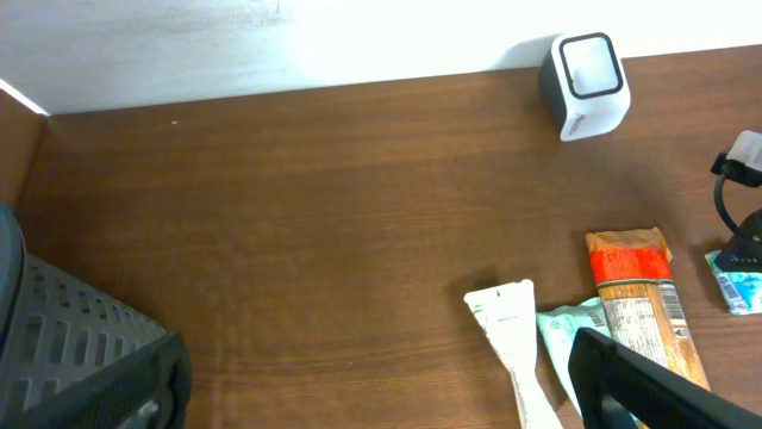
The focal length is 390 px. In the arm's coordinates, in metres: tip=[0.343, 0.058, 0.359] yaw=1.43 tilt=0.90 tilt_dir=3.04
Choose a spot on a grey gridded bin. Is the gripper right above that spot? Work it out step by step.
Grey gridded bin: pixel (69, 329)
Where the gripper would land: (397, 387)
Error right in the image ≈ -0.231 m
Error up in the image ≈ 0.031 m
Image right, in the arm's axes = (cos(yaw), sin(yaw)) = (cos(1.43), sin(1.43)) = (0.140, 0.990)
Image up, in the arm's axes = (-sin(yaw), cos(yaw)) = (-0.990, 0.140)
Move = error right × image right + error up × image up = -0.231 × (0.140, 0.990) + 0.031 × (-0.990, 0.140) = (-0.063, -0.224) m
Target = tip + move = (0.343, 0.058) + (-0.063, -0.224) = (0.280, -0.166) m
Distance to move = √((-0.063)² + (-0.224)²) = 0.233 m
Lined up (within 0.02 m)? 0.233 ≥ 0.02, so no
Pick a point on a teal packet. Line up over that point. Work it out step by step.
Teal packet: pixel (560, 322)
Where the gripper would land: (397, 387)
Error right in the image ≈ 0.183 m
Error up in the image ≈ 0.067 m
Image right, in the arm's axes = (cos(yaw), sin(yaw)) = (cos(1.43), sin(1.43)) = (0.140, 0.990)
Image up, in the arm's axes = (-sin(yaw), cos(yaw)) = (-0.990, 0.140)
Move = error right × image right + error up × image up = 0.183 × (0.140, 0.990) + 0.067 × (-0.990, 0.140) = (-0.041, 0.191) m
Target = tip + move = (0.343, 0.058) + (-0.041, 0.191) = (0.302, 0.249) m
Distance to move = √((-0.041)² + 0.191²) = 0.195 m
Lined up already (within 0.02 m)? 0.195 ≥ 0.02, so no
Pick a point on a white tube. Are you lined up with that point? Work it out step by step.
White tube: pixel (501, 304)
Where the gripper would land: (397, 387)
Error right in the image ≈ 0.119 m
Error up in the image ≈ 0.087 m
Image right, in the arm's axes = (cos(yaw), sin(yaw)) = (cos(1.43), sin(1.43)) = (0.140, 0.990)
Image up, in the arm's axes = (-sin(yaw), cos(yaw)) = (-0.990, 0.140)
Move = error right × image right + error up × image up = 0.119 × (0.140, 0.990) + 0.087 × (-0.990, 0.140) = (-0.069, 0.130) m
Target = tip + move = (0.343, 0.058) + (-0.069, 0.130) = (0.274, 0.188) m
Distance to move = √((-0.069)² + 0.130²) = 0.147 m
Lined up (within 0.02 m)? 0.147 ≥ 0.02, so no
